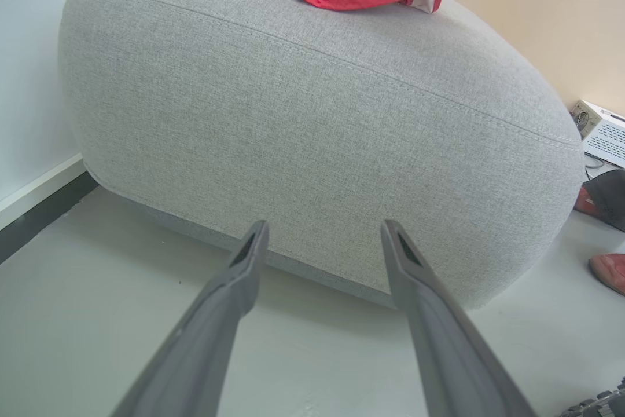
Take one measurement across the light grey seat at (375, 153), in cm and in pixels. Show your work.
Actual size: about 48.9 cm
Edge pixels: (81, 149), (580, 156)
Apparent size = sqrt((580 - 81)^2 + (156 - 149)^2) = 499 px
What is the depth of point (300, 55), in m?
0.225
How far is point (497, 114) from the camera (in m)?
0.230
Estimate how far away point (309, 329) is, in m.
0.384
